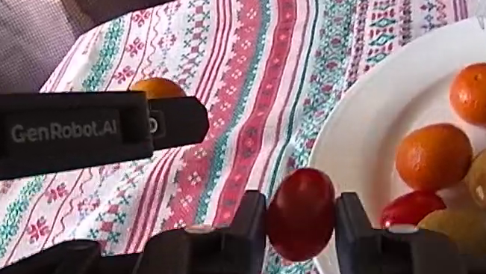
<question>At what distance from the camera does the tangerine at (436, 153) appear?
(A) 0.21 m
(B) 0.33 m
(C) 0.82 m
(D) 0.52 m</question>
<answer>A</answer>
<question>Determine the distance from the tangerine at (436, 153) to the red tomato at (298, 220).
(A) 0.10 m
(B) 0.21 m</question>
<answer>A</answer>
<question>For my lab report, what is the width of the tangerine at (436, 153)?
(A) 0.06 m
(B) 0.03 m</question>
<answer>B</answer>
